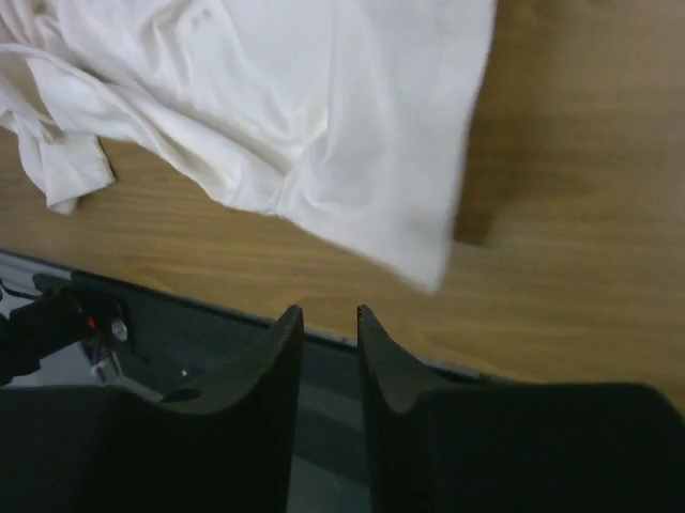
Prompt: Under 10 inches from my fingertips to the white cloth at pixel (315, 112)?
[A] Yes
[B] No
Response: A

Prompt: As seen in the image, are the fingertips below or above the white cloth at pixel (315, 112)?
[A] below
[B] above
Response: A

